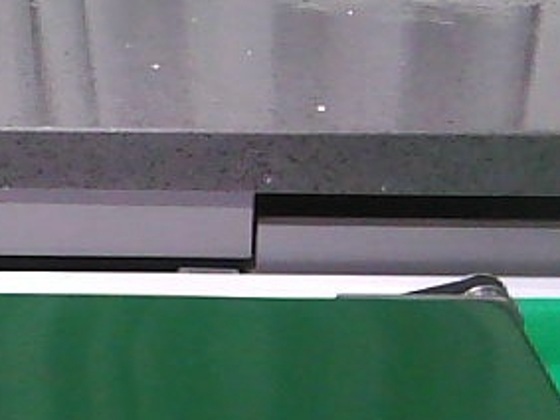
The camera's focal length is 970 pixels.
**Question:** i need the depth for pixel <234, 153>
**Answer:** Estimated at 0.588 metres.

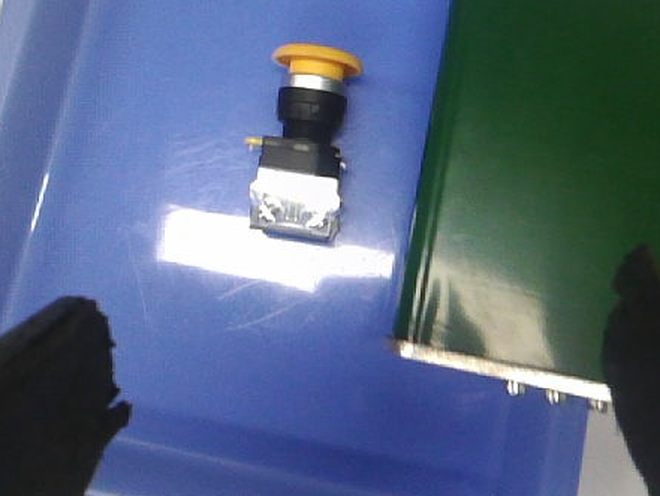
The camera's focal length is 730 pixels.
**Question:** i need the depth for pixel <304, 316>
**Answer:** Estimated at 0.313 metres.

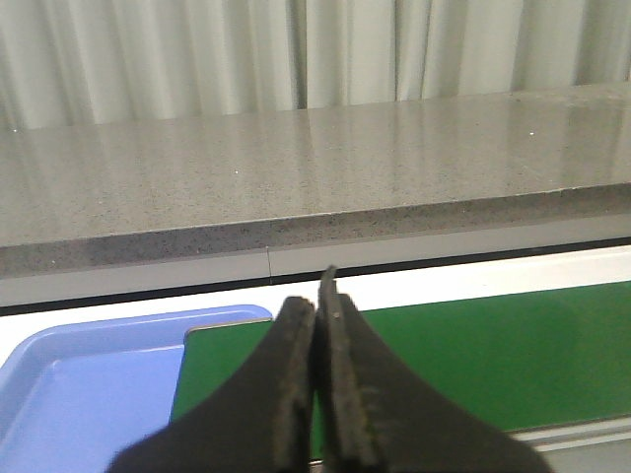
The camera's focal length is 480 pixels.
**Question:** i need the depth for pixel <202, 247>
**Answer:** Estimated at 0.597 metres.

